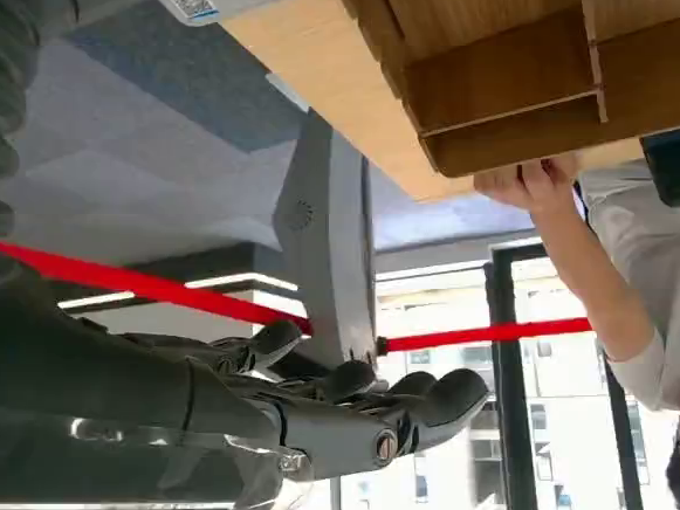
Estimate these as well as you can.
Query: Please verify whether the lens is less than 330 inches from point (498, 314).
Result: Yes.
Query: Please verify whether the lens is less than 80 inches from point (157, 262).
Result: No.
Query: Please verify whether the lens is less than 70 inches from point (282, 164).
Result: No.
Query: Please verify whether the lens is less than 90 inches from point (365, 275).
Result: Yes.
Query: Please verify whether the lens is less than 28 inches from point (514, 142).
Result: Yes.
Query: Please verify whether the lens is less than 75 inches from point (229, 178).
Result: No.
